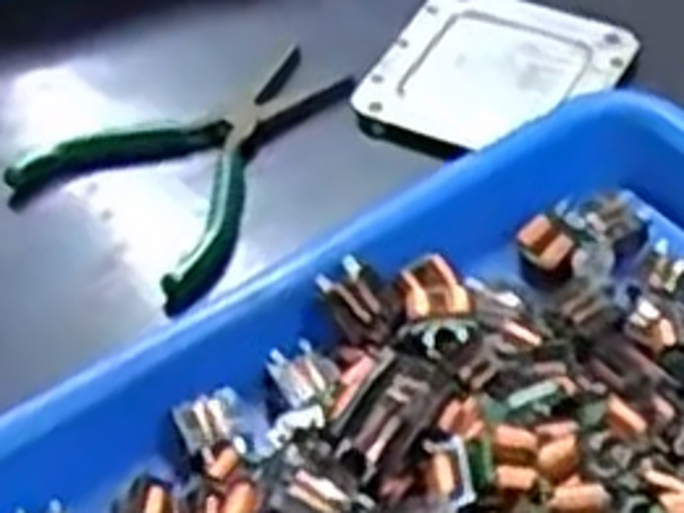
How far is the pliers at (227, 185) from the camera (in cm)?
58.0
